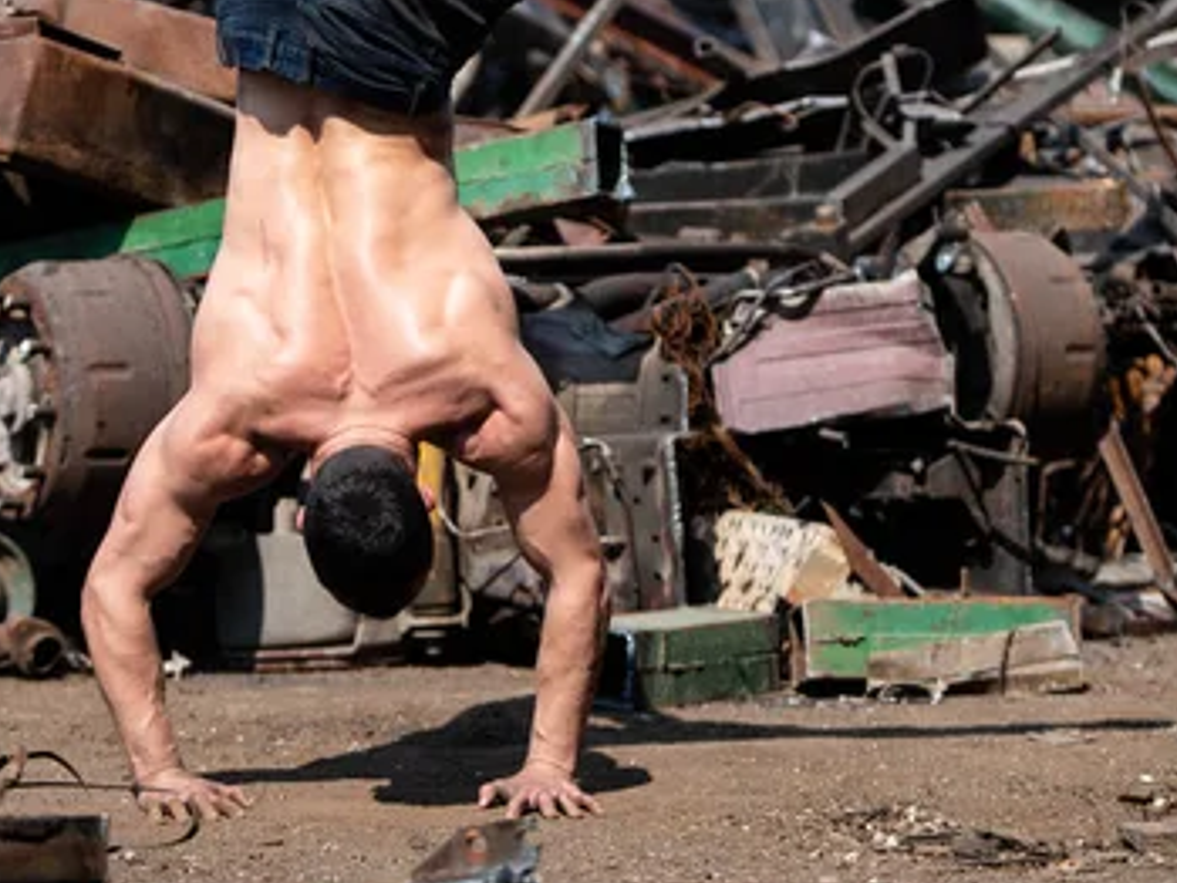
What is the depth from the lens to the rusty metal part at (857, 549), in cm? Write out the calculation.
Opposite edges: (822, 504), (901, 597)
Physical size across the view: about 30.8 cm
Size in pixels = sqrt((901 - 822)^2 + (597 - 504)^2) = 122 px
Focal length: about 3090 px
Depth = focal length * physical size / size in pixels = 3090 * 30.8 / 122 = 780.1 cm
